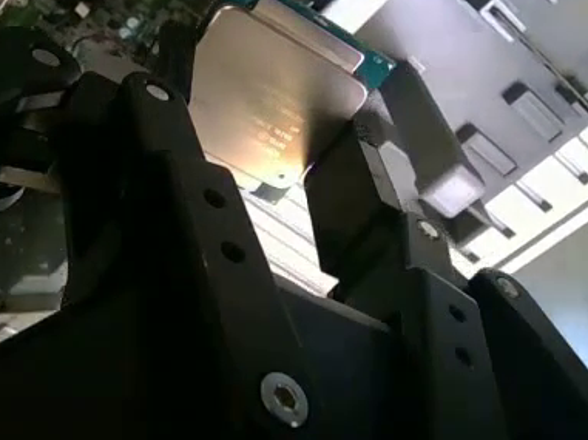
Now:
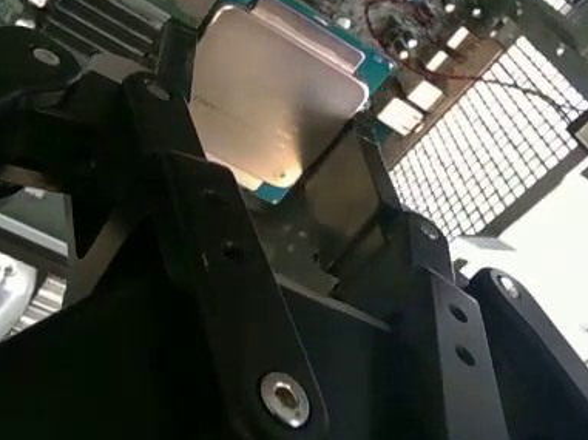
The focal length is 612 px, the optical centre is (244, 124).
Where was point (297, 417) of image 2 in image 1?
on the gripper
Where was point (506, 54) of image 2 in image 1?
hidden
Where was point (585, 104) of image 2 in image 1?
hidden
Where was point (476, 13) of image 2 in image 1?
hidden
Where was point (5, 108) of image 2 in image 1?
on the gripper
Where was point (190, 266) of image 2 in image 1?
on the gripper
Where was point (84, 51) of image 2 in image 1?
out of view
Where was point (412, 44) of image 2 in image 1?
hidden
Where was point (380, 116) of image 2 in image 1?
hidden
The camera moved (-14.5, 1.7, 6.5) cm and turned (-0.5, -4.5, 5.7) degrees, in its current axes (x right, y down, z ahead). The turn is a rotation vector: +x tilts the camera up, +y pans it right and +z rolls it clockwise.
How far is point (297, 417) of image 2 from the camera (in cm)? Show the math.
Match in image 1: it moves with the camera, so can't triangulate
Depth ≈ 6.1 cm
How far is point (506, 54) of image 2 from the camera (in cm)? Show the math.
Match in image 1: hidden, so can't triangulate
Depth ≈ 32.5 cm
